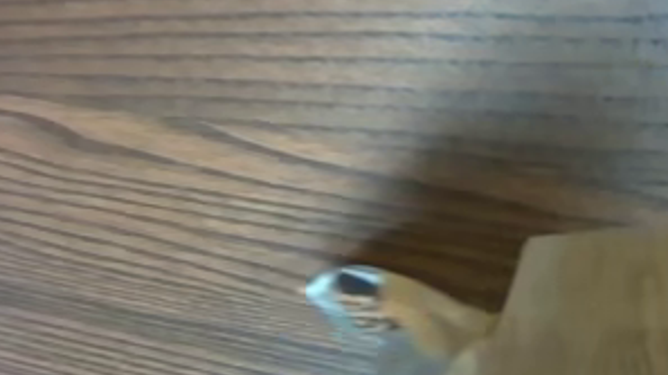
Point (x=109, y=135) further away than point (x=486, y=66)? (yes/no)
yes
Is point (x=342, y=180) less than 40 centimeters out from the lens? (yes/no)
yes
For the log: distance between point (x=320, y=254) and point (x=109, y=135) in cm?
8.8 centimeters
Depth to point (x=282, y=19), please. (in cm)
24.3 centimeters
What's the camera's distance to point (x=142, y=120) in cm?
26.5 centimeters
Say the depth of point (x=378, y=135). (in cm)
23.9 centimeters
Now find how far point (x=378, y=135) is from point (x=342, y=180). (in cm)
2.0 centimeters
I need the actual distance from point (x=142, y=120) to point (x=282, y=19), not the on-screen one. (in cm)
6.3 centimeters
